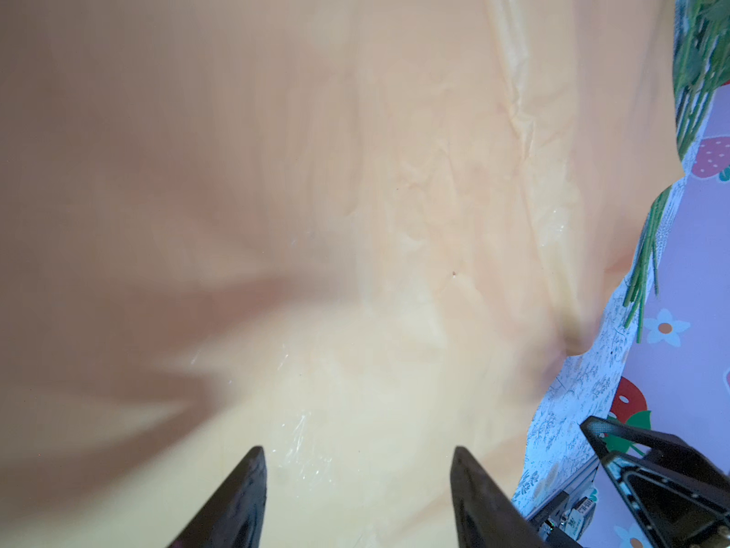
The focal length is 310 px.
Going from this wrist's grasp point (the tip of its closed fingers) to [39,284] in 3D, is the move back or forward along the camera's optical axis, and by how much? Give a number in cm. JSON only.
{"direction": "back", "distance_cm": 1.7}

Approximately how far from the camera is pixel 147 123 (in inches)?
3.20

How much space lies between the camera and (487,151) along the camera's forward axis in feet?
0.548

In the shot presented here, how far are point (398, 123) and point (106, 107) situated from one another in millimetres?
95

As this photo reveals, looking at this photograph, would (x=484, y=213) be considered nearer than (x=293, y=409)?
No

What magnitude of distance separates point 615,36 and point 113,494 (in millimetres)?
359

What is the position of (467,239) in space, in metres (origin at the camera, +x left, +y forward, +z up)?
(-0.058, 0.174, 0.018)

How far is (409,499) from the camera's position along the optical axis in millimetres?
199

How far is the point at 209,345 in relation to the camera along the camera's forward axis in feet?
0.339

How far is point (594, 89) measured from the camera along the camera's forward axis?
0.718ft

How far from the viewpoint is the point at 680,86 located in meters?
0.346

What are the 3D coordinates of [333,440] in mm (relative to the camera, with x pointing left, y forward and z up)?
(15, 147, -76)

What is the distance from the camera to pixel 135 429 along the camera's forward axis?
95 millimetres

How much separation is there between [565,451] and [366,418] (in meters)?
0.431

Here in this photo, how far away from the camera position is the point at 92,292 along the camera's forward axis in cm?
8.2

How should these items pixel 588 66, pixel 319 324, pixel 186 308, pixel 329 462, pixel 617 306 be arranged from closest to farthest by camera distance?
pixel 186 308 < pixel 319 324 < pixel 329 462 < pixel 588 66 < pixel 617 306

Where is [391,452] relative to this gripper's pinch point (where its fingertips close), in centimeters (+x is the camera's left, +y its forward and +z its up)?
(-1.8, 8.4, -4.4)

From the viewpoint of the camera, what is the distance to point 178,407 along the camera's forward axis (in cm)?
10.2

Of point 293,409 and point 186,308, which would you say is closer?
point 186,308

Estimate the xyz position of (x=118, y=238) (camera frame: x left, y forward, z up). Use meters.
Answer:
(0.067, 0.083, 0.009)

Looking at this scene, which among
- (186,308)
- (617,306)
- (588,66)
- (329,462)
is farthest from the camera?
(617,306)

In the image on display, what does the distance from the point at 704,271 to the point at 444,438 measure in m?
0.609

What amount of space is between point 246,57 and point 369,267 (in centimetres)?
8.1

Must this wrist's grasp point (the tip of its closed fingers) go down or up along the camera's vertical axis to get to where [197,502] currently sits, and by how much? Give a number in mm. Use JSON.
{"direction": "down", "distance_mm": 27}

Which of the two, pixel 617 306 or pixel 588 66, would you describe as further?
pixel 617 306

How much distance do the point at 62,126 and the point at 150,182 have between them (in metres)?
0.019

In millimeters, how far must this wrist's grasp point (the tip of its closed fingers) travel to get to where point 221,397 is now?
55
